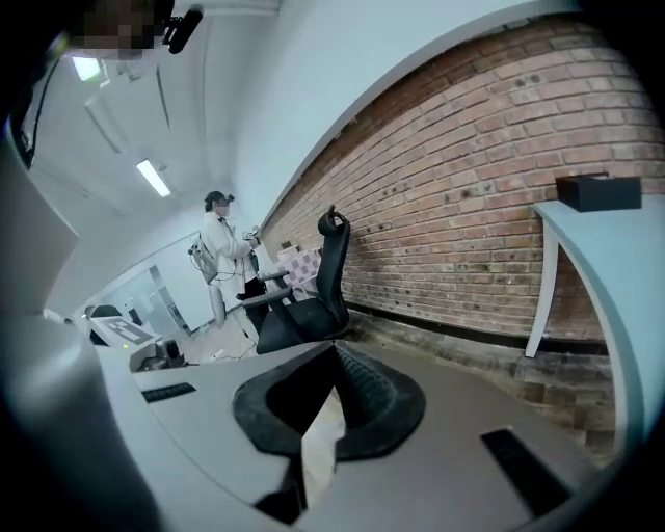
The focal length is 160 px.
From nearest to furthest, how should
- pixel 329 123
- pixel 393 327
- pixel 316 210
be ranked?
pixel 329 123 < pixel 393 327 < pixel 316 210

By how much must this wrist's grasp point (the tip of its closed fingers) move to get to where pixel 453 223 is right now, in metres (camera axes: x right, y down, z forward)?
(0.547, -0.236, 0.507)

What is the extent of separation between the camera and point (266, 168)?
1.468 m

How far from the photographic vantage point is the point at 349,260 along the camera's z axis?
133.4 centimetres

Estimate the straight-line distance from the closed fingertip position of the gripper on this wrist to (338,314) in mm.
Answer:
816

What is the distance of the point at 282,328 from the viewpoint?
85.5cm

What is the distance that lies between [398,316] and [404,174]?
99.5 cm

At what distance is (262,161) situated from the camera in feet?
4.853

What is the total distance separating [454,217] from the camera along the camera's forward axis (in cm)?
59.9

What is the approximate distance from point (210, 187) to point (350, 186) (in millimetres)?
3939

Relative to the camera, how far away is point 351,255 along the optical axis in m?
1.286

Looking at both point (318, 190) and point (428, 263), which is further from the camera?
point (318, 190)

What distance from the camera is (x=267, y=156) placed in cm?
134.2

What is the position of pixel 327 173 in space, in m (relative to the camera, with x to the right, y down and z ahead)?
(-0.060, -0.667, 1.060)

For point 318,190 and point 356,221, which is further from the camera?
point 318,190

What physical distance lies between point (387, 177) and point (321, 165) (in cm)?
55.9

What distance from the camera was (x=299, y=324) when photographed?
35.07 inches

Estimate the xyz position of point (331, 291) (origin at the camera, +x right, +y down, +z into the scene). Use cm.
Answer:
(-2.2, 15.4, 85.8)

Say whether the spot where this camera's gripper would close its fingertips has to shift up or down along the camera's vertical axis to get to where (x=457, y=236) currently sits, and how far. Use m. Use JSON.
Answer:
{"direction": "up", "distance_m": 0.180}

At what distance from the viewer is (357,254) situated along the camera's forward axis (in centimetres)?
121.8

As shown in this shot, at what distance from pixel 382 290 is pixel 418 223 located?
0.601 m

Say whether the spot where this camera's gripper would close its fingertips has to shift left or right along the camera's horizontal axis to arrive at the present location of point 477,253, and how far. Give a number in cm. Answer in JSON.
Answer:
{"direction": "right", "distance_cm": 65.3}

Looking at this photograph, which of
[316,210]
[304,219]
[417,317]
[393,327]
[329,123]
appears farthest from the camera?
[304,219]

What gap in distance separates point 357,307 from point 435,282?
894 millimetres

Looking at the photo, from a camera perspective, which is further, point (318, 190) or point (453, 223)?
point (318, 190)

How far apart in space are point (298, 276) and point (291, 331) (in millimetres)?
753

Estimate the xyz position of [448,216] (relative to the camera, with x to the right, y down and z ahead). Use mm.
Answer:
(517, -217, 618)
